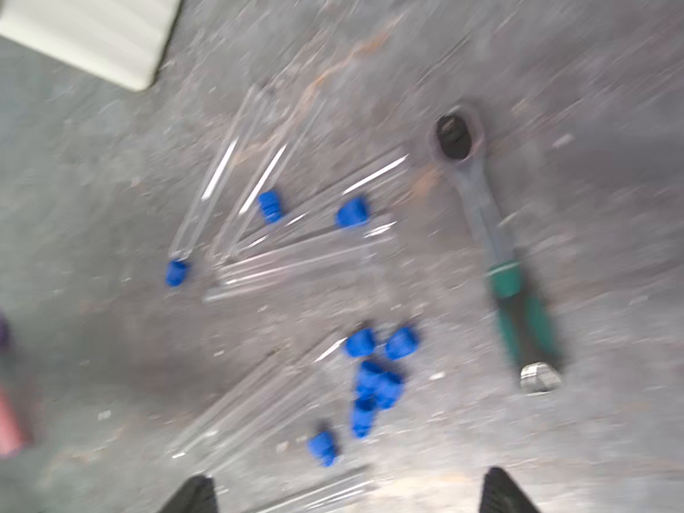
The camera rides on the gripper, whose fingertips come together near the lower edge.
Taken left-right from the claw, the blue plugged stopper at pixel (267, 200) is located 6.0 centimetres to the left.
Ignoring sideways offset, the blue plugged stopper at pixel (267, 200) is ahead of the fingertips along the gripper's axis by 23.4 centimetres.
